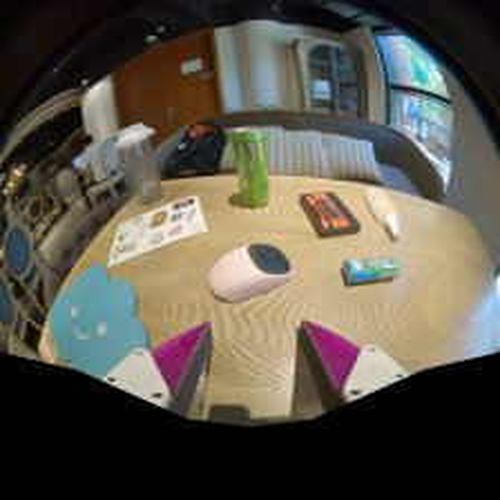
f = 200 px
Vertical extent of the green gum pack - 2.2 centimetres.
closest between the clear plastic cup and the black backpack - The clear plastic cup.
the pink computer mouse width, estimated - 6.0 centimetres.
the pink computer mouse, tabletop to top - 3.6 centimetres.
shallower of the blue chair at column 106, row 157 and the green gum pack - The green gum pack.
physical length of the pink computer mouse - 9.9 centimetres.
